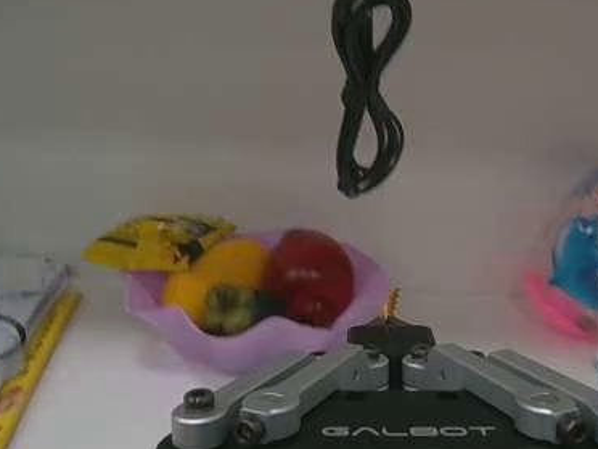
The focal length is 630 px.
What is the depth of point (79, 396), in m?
0.427
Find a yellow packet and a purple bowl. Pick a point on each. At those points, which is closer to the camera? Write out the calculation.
Yellow packet: pixel (147, 243), depth ≈ 52.6 cm
Purple bowl: pixel (237, 354), depth ≈ 43.4 cm
Depths: 43.4 < 52.6
Closer: purple bowl
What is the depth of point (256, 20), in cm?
57.3
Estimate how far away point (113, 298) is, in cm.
57.9
